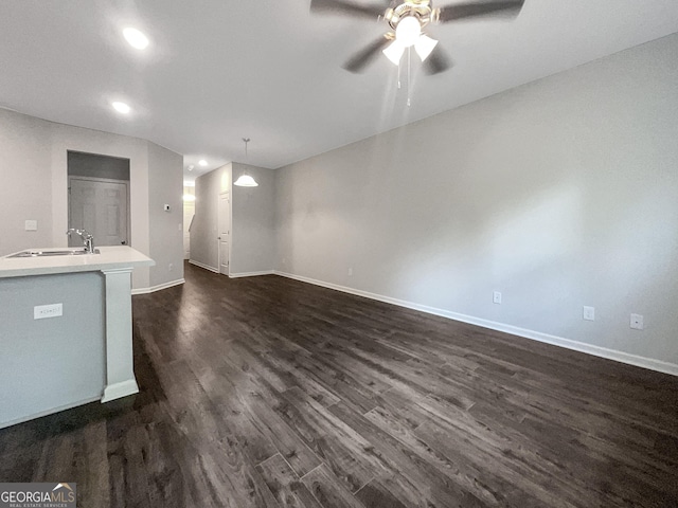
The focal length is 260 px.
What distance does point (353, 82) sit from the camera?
2.81m

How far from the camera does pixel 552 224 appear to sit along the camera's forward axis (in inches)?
106

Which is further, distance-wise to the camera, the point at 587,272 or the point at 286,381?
the point at 587,272

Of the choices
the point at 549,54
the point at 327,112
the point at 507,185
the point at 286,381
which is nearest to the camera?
the point at 286,381

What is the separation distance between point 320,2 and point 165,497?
2729mm

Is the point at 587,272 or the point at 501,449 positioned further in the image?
the point at 587,272

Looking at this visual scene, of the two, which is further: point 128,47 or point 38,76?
point 38,76

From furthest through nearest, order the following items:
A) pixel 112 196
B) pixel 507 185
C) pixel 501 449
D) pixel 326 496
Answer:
pixel 112 196 → pixel 507 185 → pixel 501 449 → pixel 326 496

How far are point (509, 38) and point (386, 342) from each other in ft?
9.55

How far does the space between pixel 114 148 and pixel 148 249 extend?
5.60 feet

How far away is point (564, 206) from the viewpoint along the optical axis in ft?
8.64

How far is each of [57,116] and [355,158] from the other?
172 inches

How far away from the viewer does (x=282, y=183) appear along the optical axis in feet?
21.5

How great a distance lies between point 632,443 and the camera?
1.44 metres

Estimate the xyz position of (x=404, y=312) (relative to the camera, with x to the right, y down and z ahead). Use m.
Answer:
(0.93, 0.84, 3.74)

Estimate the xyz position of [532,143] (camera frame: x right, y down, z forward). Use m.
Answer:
(2.07, -1.19, 2.81)

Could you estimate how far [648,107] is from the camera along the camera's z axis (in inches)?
87.3

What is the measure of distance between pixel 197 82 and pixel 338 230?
3.09 metres

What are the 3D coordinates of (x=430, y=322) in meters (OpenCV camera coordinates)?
(1.17, 0.87, 3.35)

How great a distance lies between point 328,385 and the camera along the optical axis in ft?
6.38

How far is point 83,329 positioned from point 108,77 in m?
2.65

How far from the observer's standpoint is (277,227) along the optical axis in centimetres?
677

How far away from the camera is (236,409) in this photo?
1.67 m
